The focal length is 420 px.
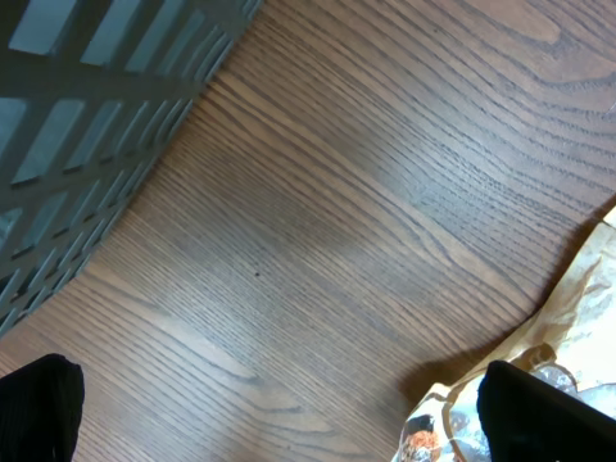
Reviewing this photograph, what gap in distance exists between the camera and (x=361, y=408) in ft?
0.99

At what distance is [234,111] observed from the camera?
0.26 metres

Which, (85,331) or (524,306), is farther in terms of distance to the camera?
(85,331)

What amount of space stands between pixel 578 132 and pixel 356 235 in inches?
5.47

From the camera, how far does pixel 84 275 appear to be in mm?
295

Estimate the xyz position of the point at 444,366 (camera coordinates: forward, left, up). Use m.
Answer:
(0.290, -0.092, -0.092)

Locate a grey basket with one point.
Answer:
[17, 153]

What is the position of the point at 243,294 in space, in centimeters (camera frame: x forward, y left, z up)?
(28.9, 4.6, -4.4)

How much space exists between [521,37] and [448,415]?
23.3 cm

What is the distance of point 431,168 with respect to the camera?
26.0cm

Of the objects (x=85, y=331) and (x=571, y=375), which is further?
(x=85, y=331)

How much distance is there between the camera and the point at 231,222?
27.7cm

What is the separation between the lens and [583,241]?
26.4 centimetres

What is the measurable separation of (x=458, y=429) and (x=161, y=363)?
0.21 metres

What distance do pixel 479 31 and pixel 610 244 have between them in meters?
0.14

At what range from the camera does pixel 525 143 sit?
0.25m

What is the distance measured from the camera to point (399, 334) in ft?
0.94

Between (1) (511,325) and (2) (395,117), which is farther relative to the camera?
(1) (511,325)
